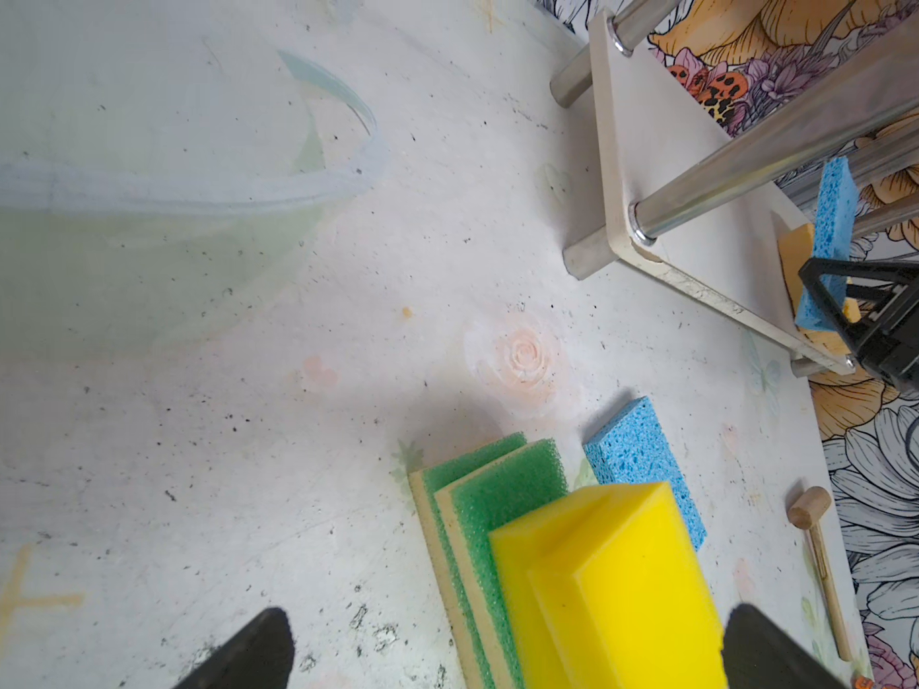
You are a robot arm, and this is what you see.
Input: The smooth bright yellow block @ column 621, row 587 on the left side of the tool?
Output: No
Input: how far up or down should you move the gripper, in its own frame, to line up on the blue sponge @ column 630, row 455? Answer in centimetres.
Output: It's 10.2 centimetres down.
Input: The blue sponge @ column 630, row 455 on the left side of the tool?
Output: No
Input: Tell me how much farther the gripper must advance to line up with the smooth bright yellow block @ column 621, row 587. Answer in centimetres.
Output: The smooth bright yellow block @ column 621, row 587: 5.2 centimetres.
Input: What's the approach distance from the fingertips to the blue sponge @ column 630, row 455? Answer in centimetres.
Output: I'd say 20.4 centimetres.
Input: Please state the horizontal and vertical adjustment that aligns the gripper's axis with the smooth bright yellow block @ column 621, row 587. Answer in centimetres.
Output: Move 4.2 centimetres right and 4.8 centimetres down.
